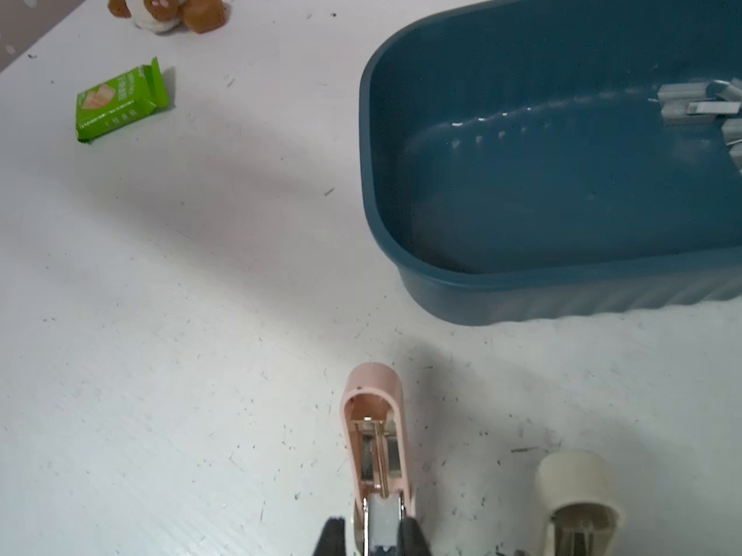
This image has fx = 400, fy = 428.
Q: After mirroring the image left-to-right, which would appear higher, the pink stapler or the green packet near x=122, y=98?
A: the green packet
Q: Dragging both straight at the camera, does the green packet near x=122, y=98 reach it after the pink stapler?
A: yes
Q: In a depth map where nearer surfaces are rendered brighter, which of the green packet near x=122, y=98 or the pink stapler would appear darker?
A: the green packet
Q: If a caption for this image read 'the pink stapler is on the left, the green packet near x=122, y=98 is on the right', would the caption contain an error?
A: yes
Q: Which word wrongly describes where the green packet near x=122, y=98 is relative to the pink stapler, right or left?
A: right
